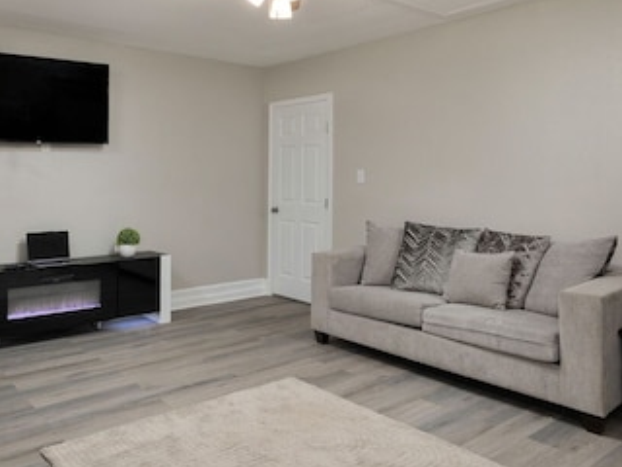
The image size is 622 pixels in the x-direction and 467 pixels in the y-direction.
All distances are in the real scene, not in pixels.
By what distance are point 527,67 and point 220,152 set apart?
290 cm

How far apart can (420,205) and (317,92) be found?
156cm

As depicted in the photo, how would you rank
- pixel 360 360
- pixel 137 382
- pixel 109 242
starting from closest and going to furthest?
pixel 137 382 < pixel 360 360 < pixel 109 242

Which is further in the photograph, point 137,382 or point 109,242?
point 109,242

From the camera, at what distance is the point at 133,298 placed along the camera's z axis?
4569 millimetres

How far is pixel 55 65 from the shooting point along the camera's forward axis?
13.8ft

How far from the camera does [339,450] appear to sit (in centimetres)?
268

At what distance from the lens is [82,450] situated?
98.7 inches

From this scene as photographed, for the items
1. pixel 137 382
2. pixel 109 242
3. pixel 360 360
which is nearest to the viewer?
pixel 137 382

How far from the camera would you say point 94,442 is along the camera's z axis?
258 centimetres

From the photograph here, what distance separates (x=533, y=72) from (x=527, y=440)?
7.78 feet

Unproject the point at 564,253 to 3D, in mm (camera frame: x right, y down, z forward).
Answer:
(1479, 99, 3603)

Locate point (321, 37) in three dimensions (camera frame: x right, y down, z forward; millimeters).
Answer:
(74, -1697, 4721)

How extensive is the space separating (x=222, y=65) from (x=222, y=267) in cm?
207

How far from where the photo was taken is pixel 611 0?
3587 millimetres

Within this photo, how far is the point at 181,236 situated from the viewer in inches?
210

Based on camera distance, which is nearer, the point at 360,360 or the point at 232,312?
the point at 360,360

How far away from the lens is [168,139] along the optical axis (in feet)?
16.8

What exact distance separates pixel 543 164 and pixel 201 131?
9.98ft

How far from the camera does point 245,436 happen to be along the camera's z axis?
2.74m

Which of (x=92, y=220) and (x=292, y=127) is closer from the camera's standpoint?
(x=92, y=220)

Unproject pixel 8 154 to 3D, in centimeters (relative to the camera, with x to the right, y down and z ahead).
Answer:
(-245, -63, 416)

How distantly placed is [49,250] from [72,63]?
61.6 inches
